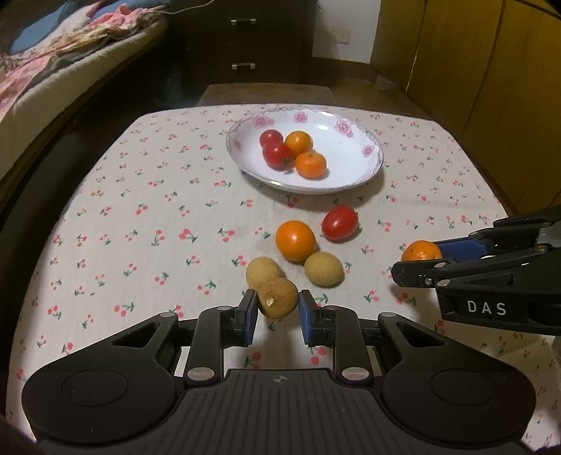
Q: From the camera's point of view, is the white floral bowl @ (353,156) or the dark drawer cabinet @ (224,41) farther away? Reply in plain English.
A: Probably the dark drawer cabinet.
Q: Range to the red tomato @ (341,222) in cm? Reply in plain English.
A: Approximately 23.2 cm.
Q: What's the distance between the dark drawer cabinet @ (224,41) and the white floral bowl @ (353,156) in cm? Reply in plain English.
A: approx 87.5 cm
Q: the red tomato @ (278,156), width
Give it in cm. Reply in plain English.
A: roughly 3.1 cm
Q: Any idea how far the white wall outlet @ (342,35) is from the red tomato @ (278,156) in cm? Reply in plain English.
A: About 137.2 cm apart.
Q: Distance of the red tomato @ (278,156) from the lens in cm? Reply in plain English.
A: Maybe 28.1 cm.
